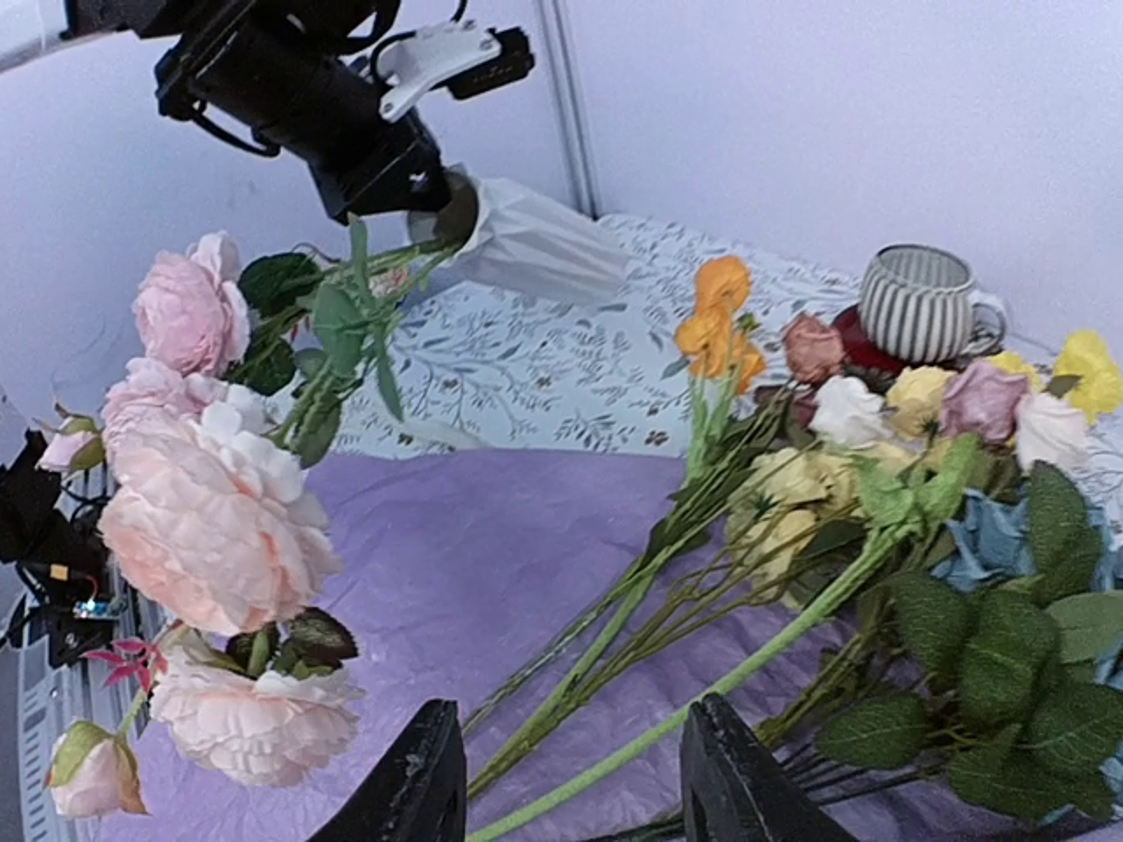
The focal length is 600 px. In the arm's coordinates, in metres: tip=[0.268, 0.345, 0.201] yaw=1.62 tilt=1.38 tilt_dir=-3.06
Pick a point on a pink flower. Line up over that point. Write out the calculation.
Pink flower: pixel (188, 307)
Where the gripper would land: below the picture
Error right in the picture ≈ -0.145 m
Error up in the picture ≈ 0.148 m
Picture right, in the arm's axes = (cos(yaw), sin(yaw)) = (cos(1.62), sin(1.62)) = (-0.049, 0.999)
Picture up, in the arm's axes = (-sin(yaw), cos(yaw)) = (-0.999, -0.049)
Move = error right × picture right + error up × picture up = -0.145 × (-0.049, 0.999) + 0.148 × (-0.999, -0.049) = (-0.141, -0.152) m
Target = tip + move = (0.268, 0.345) + (-0.141, -0.152) = (0.127, 0.193) m
Distance to move = √((-0.141)² + (-0.152)²) = 0.207 m
Lined up already (within 0.02 m)? 0.207 ≥ 0.02, so no
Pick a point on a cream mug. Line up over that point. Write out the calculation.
Cream mug: pixel (922, 302)
Where the gripper would land: below the picture
Error right in the picture ≈ 0.251 m
Error up in the picture ≈ 0.311 m
Picture right, in the arm's axes = (cos(yaw), sin(yaw)) = (cos(1.62), sin(1.62)) = (-0.049, 0.999)
Picture up, in the arm's axes = (-sin(yaw), cos(yaw)) = (-0.999, -0.049)
Move = error right × picture right + error up × picture up = 0.251 × (-0.049, 0.999) + 0.311 × (-0.999, -0.049) = (-0.323, 0.236) m
Target = tip + move = (0.268, 0.345) + (-0.323, 0.236) = (-0.055, 0.581) m
Distance to move = √((-0.323)² + 0.236²) = 0.400 m
Lined up already (within 0.02 m)? 0.400 ≥ 0.02, so no
